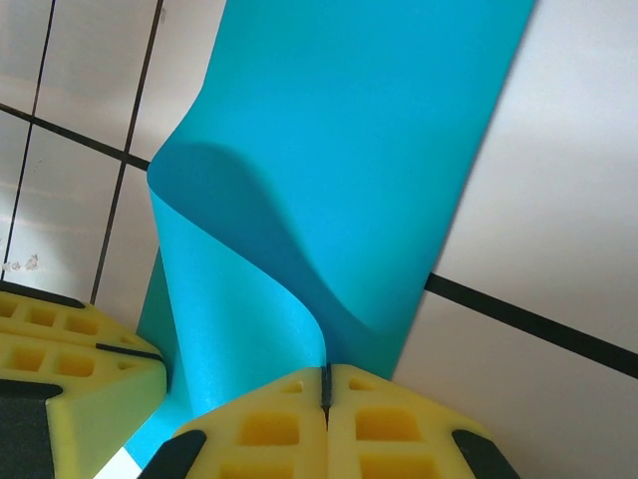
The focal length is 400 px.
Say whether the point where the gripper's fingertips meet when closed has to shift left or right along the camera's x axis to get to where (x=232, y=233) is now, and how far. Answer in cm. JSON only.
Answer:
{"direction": "left", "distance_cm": 2.8}

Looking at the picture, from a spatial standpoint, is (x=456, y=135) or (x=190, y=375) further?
(x=190, y=375)

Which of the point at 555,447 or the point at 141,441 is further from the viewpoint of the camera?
the point at 141,441

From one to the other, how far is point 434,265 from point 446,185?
1.8 centimetres

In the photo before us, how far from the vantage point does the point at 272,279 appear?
0.109 m

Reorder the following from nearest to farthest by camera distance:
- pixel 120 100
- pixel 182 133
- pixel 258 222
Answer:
pixel 258 222, pixel 182 133, pixel 120 100

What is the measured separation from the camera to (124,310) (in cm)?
15.4

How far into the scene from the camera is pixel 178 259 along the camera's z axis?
0.421 feet

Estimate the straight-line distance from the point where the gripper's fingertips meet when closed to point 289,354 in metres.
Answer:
0.017

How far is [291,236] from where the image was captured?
0.352ft

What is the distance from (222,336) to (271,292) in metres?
0.023

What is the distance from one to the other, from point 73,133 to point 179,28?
0.271ft

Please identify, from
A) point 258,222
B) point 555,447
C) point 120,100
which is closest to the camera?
point 555,447

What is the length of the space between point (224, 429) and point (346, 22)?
0.095 m

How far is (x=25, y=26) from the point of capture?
22.2 centimetres

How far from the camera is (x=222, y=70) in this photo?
0.125 m

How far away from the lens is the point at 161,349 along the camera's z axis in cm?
13.9

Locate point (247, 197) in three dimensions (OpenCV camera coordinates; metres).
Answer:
(-0.021, -0.014, 0.117)

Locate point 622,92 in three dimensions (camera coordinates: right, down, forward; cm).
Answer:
(5.4, -2.7, 6.9)

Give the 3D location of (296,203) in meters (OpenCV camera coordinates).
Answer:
(-0.006, -0.011, 0.106)

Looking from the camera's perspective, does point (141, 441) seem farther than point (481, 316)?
Yes

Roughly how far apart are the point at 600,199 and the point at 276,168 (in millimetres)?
76

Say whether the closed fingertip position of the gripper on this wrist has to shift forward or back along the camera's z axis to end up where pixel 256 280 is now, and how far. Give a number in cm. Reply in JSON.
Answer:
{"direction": "forward", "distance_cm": 1.9}

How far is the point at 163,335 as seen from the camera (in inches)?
5.47

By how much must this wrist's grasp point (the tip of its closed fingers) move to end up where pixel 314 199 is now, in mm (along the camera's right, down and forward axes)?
(-3, -46, 10)

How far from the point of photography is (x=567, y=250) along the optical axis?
0.072 m

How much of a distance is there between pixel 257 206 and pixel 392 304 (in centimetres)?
4.9
